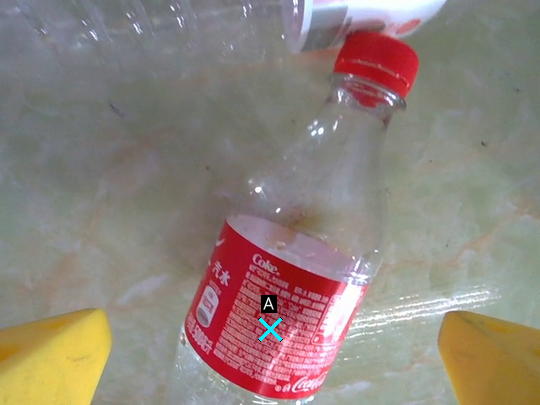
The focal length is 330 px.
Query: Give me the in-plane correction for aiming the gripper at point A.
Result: 0.0 inches left, 0.6 inches down
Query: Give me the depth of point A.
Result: about 4.2 inches
